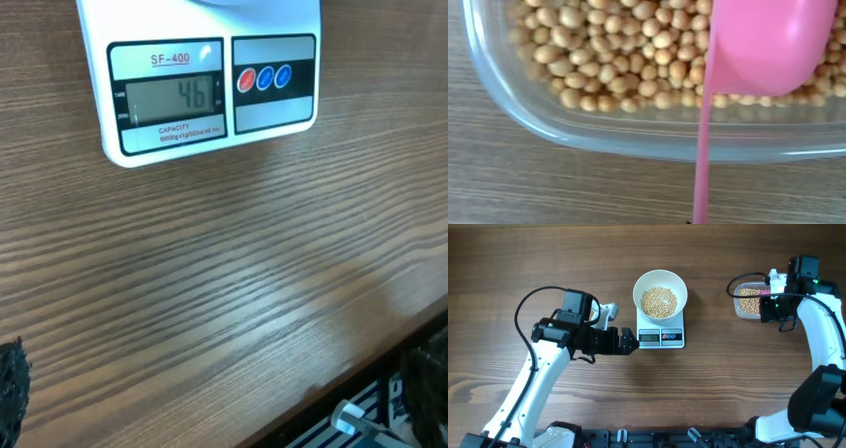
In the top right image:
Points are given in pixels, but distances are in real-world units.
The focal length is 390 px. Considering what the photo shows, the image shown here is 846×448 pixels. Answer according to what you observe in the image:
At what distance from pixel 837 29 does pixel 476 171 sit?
19.2 cm

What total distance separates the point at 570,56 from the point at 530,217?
11.7 cm

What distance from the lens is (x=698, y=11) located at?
14.9 centimetres

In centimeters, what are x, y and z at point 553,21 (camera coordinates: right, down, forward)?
(-3.1, -3.1, 13.6)

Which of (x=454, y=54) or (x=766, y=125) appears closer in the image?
(x=766, y=125)

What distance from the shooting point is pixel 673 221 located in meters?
0.215

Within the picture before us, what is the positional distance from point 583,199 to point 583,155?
2.5 cm

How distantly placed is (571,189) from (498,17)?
113 mm

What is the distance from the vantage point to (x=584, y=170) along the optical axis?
0.699 ft

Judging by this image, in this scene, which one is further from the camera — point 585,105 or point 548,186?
point 548,186

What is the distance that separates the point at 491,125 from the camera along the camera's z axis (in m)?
0.212

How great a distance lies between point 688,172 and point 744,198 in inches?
1.32

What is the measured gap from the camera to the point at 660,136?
0.134 metres

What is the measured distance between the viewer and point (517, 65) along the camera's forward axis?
133 millimetres

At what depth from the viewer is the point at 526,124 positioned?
131 millimetres

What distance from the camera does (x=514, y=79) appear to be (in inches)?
5.20

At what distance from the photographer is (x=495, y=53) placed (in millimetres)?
130

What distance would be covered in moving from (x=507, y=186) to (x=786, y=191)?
150mm

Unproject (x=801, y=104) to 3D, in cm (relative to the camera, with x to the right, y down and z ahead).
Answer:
(5.9, -0.3, 14.4)

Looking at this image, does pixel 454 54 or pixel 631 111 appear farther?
pixel 454 54

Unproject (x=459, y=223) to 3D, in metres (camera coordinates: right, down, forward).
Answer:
(-0.101, 0.060, 0.227)
